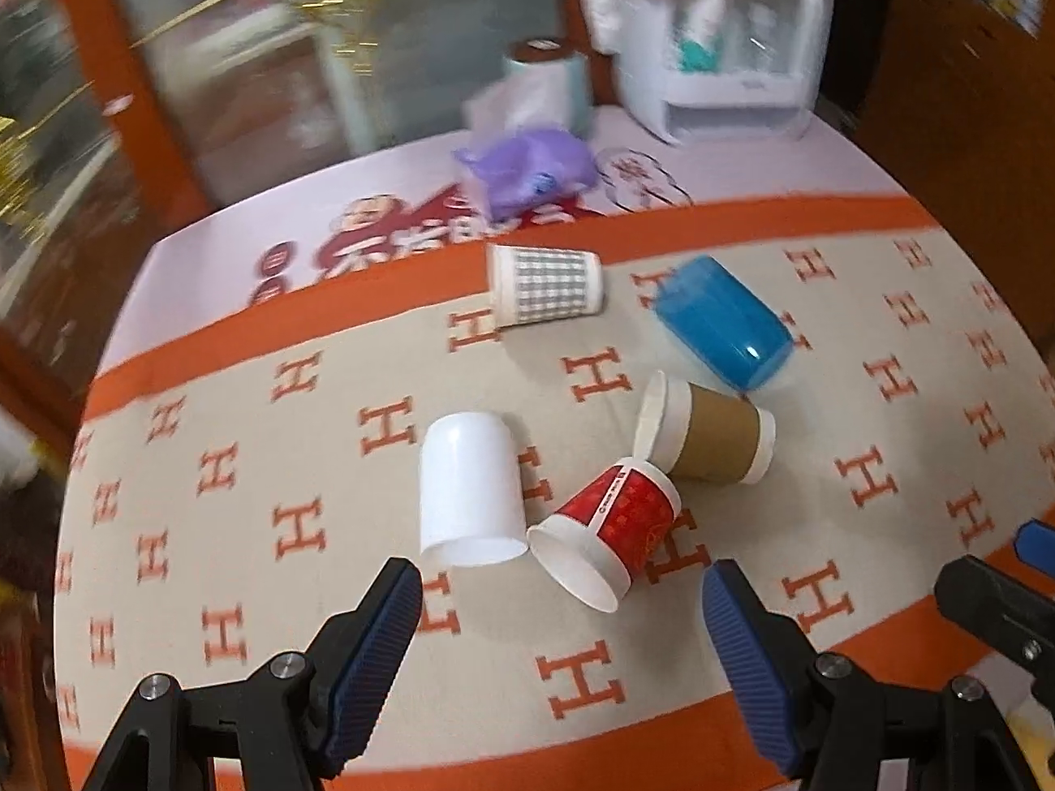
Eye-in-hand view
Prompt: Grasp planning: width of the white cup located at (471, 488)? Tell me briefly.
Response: The white cup located at (471, 488) is approximately 6.6 cm in width.

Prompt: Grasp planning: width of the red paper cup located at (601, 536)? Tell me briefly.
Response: The red paper cup located at (601, 536) is approximately 5.8 cm in width.

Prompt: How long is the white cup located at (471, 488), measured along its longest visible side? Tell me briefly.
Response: From one end to the other, the white cup located at (471, 488) is roughly 10.5 cm.

